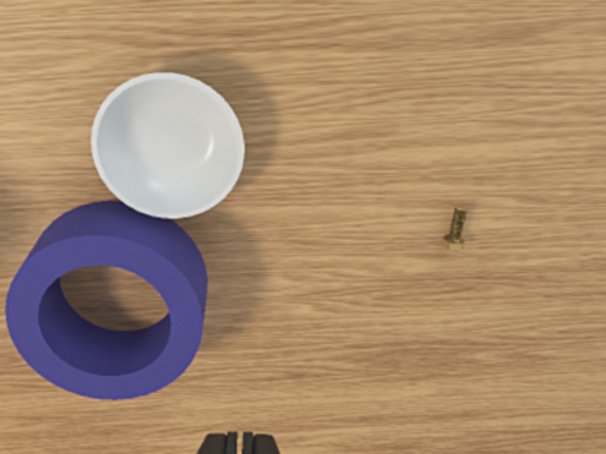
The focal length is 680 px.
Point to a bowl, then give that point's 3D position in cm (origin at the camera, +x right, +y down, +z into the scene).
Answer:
[167,145], at (-7.9, -4.7, 38.8)

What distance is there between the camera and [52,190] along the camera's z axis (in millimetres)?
399

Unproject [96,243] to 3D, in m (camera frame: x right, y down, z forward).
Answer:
(-0.113, 0.009, 0.364)

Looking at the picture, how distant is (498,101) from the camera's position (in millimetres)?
395

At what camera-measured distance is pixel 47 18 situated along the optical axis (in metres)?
0.358

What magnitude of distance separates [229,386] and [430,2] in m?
0.280

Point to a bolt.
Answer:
(456, 230)

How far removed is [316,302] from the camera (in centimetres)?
44.5

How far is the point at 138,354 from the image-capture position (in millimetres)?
418

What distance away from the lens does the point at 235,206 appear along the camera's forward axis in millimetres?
412

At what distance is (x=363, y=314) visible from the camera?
0.451 m

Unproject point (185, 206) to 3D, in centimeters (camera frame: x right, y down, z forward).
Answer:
(-6.8, -1.2, 38.8)

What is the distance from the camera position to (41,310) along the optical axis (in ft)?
1.268
